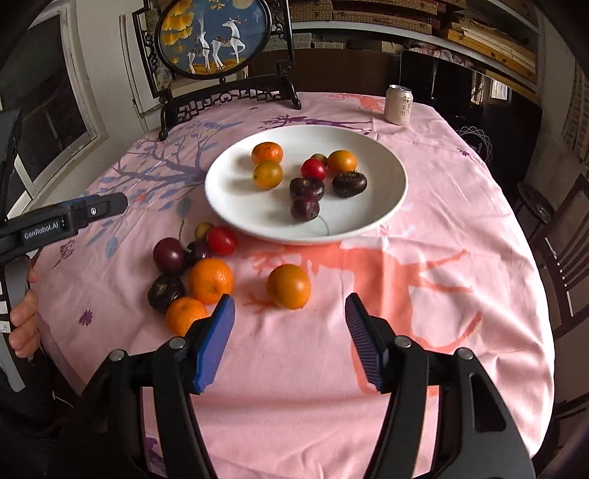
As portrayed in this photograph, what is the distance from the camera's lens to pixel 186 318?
0.159 metres

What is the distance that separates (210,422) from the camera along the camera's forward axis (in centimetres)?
12.0

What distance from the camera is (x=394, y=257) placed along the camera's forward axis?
8.24 inches

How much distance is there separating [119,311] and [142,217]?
0.499 ft

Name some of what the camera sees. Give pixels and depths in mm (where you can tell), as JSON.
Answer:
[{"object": "big mandarin", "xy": [210, 280], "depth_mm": 176}, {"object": "yellow-orange fruit", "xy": [267, 175], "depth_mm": 268}, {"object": "bench", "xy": [561, 261]}, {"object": "red cherry tomato", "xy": [313, 170], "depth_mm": 268}, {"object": "white plate", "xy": [235, 199], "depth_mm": 273}, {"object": "framed deer screen", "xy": [213, 35]}]

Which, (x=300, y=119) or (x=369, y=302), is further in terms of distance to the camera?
(x=300, y=119)

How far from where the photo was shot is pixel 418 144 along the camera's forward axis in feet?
1.151

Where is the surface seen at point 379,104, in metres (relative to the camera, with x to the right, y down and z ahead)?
(0.257, -0.399, 0.540)

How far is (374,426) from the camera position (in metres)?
0.111

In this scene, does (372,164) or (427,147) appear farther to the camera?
(427,147)

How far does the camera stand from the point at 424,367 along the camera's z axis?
5.7 cm

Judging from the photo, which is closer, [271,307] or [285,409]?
[285,409]

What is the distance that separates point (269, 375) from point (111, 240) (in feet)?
0.956

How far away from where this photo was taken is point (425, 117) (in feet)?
1.522

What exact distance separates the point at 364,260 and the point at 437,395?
0.144 m

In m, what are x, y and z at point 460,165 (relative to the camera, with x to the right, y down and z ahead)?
(0.302, -0.133, 0.305)

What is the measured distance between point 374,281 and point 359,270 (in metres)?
0.019

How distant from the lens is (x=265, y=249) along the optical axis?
0.230 m
